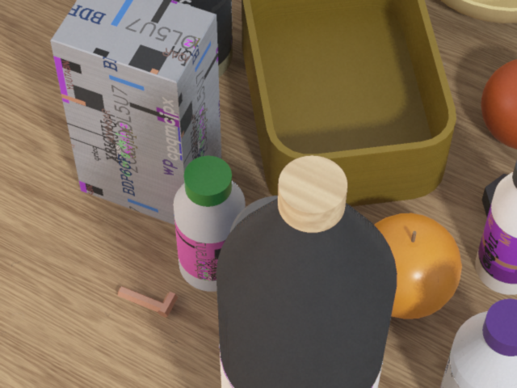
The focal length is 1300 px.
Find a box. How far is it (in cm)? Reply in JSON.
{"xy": [138, 97], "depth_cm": 80.3}
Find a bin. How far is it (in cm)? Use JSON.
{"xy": [350, 92], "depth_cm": 97.9}
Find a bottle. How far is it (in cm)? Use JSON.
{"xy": [304, 288], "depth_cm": 58.9}
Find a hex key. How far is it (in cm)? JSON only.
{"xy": [149, 301], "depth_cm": 87.7}
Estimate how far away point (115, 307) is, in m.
0.882
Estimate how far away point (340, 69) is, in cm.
99.1
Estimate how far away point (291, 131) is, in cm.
95.9
